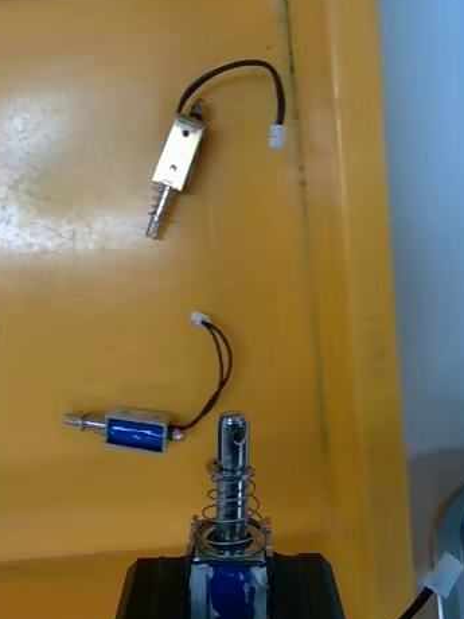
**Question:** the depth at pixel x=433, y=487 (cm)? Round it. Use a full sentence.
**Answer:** The distance between the lens and pixel x=433, y=487 is 26 centimetres.

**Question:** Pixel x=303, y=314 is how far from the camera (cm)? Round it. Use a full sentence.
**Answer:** Seen from the camera, pixel x=303, y=314 lies at a depth of 25 centimetres.

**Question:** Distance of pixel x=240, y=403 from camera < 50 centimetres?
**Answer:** yes

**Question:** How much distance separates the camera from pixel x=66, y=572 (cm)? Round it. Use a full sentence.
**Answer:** Pixel x=66, y=572 has a depth from the camera of 27 centimetres.

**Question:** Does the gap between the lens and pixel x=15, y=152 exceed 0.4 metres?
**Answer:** no

